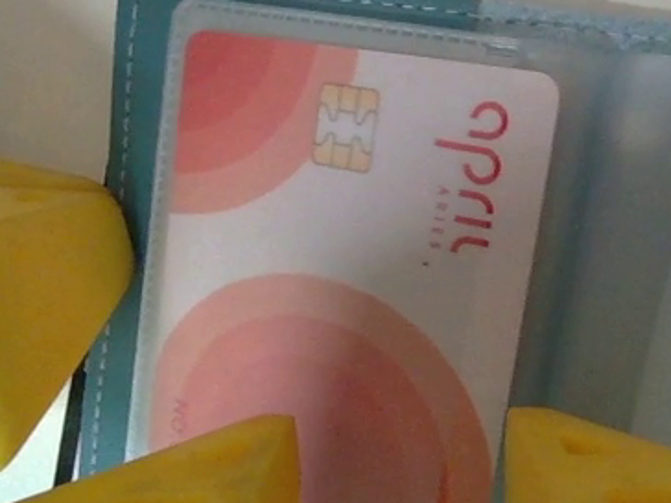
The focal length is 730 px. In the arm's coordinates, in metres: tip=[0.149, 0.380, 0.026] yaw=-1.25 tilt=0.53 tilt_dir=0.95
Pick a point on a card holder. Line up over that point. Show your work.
Card holder: at (142, 102)
Where the gripper would land: (415, 433)
Error right in the image ~ -0.046 m
Error up in the image ~ 0.048 m
Image right, in the arm's axes = (cos(yaw), sin(yaw)) = (cos(-1.25), sin(-1.25)) = (0.315, -0.949)
Image up, in the arm's axes = (-sin(yaw), cos(yaw)) = (0.949, 0.315)
Move = error right * image right + error up * image up = -0.046 * (0.315, -0.949) + 0.048 * (0.949, 0.315) = (0.031, 0.059) m
New position = tip + move = (0.149, 0.380) + (0.031, 0.059) = (0.180, 0.439) m
Distance to move = sqrt(0.031**2 + 0.059**2) = 0.067 m
Lined up to begin with (within 0.02 m)? 0.067 >= 0.02, so no
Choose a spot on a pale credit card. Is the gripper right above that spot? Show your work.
Pale credit card: at (367, 269)
Where the gripper would land: (415, 433)
Error right in the image ~ -0.006 m
Error up in the image ~ 0.023 m
Image right, in the arm's axes = (cos(yaw), sin(yaw)) = (cos(-1.25), sin(-1.25)) = (0.315, -0.949)
Image up, in the arm's axes = (-sin(yaw), cos(yaw)) = (0.949, 0.315)
Move = error right * image right + error up * image up = -0.006 * (0.315, -0.949) + 0.023 * (0.949, 0.315) = (0.020, 0.013) m
New position = tip + move = (0.149, 0.380) + (0.020, 0.013) = (0.169, 0.393) m
Distance to move = sqrt(0.020**2 + 0.013**2) = 0.024 m
Lined up (within 0.02 m)? 0.024 >= 0.02, so no
